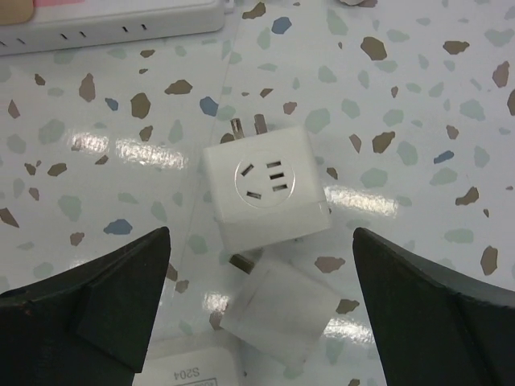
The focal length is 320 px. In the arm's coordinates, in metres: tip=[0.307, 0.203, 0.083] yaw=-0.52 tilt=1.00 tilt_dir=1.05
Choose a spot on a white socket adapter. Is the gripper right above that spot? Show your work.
White socket adapter: at (267, 192)
Spot straight below the gripper: (261, 235)
Gap right in the picture ≈ 0.003 m
Gap up in the picture ≈ 0.023 m
Picture right, in the arm's axes = (cos(yaw), sin(yaw)) = (cos(-0.52), sin(-0.52)) = (0.868, -0.497)
Picture up, in the arm's axes = (-sin(yaw), cos(yaw)) = (0.497, 0.868)
Move = gap right × picture right + gap up × picture up = 0.003 × (0.868, -0.497) + 0.023 × (0.497, 0.868) = (0.014, 0.018) m
New position = tip + move = (0.307, 0.203) + (0.014, 0.018) = (0.321, 0.221) m
Distance to move = √(0.014² + 0.018²) = 0.023 m
Lined up (within 0.02 m)? 0.023 ≥ 0.02, so no
